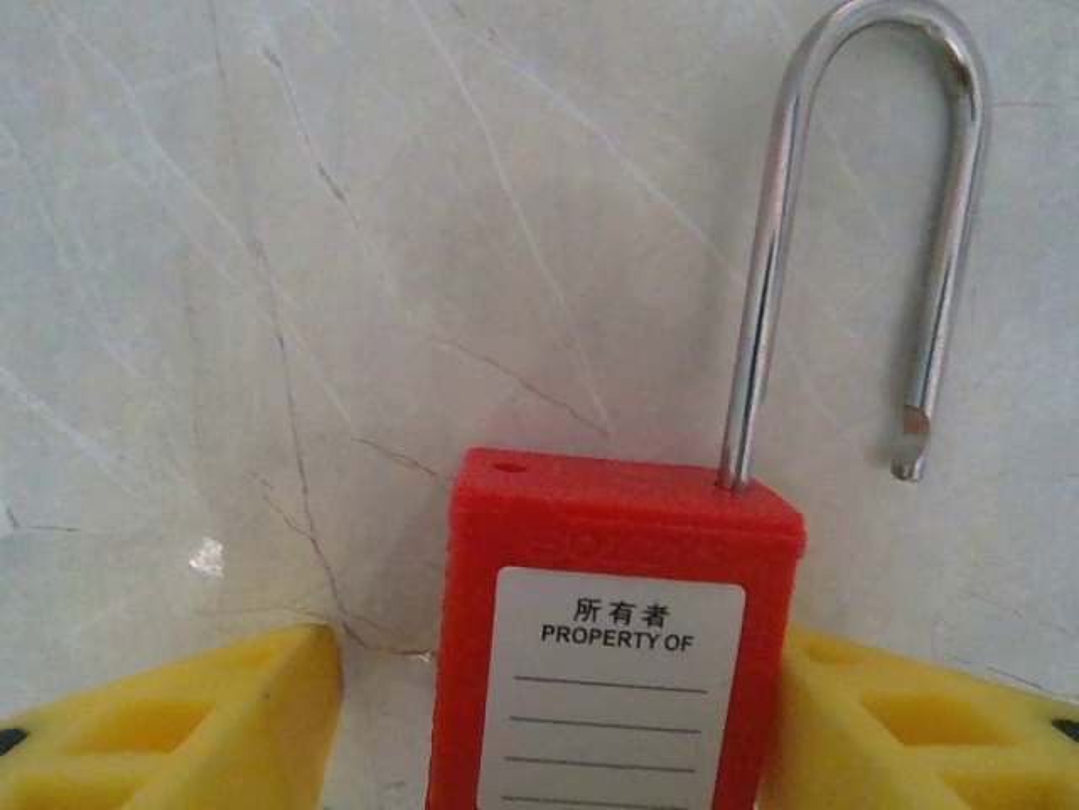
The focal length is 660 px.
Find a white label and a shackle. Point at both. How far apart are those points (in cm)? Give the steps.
White label: pixel (612, 667), depth ~ 7.3 cm
Shackle: pixel (950, 29), depth ~ 8.1 cm
Offset across the image ~ 8.6 cm
Depth offset = 8.1 - 7.3 = 0.8 cm
Straight-line distance = sqrt(offset across the image**2 + depth offset**2) = sqrt(8.6**2 + 0.8**2) = 8.6 cm
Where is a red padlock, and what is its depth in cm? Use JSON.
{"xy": [619, 589], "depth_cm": 7.2}
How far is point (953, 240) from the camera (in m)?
0.086
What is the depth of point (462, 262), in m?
0.084
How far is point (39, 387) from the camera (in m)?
0.085
